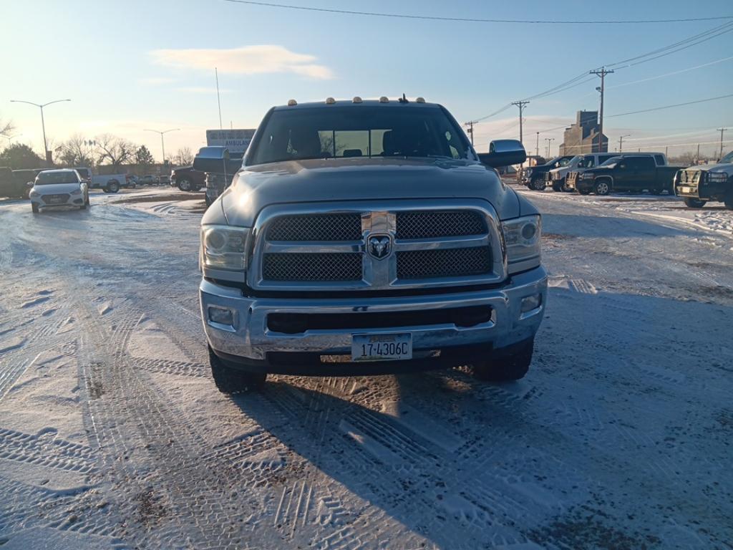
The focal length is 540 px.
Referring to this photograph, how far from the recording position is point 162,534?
2371 millimetres

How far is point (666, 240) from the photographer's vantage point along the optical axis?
400 inches

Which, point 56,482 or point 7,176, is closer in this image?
point 56,482

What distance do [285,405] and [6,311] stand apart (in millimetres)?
4327

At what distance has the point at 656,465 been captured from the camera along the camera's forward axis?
2.81m

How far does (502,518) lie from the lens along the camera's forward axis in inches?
95.6

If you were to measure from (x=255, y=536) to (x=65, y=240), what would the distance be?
11805 mm

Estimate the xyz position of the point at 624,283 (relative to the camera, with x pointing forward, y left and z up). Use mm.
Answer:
(6805, -3246, -104)

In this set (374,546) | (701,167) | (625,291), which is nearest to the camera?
(374,546)

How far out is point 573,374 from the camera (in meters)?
4.02

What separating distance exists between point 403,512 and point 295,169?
2250 mm

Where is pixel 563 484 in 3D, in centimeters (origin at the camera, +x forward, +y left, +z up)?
(266, -97, -103)

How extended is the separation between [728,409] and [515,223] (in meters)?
1.80

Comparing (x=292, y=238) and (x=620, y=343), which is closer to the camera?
(x=292, y=238)

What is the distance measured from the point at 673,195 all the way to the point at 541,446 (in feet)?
82.5

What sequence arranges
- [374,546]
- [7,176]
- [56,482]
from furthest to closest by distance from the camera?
[7,176] → [56,482] → [374,546]

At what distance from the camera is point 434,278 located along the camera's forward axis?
3062 millimetres

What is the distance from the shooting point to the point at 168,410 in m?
3.56

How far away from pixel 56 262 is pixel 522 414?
8.70 metres

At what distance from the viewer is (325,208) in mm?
2969

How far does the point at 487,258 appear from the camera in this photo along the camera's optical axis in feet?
10.3

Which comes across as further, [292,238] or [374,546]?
[292,238]

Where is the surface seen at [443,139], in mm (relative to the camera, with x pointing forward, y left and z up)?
(4828, -687, 1211)
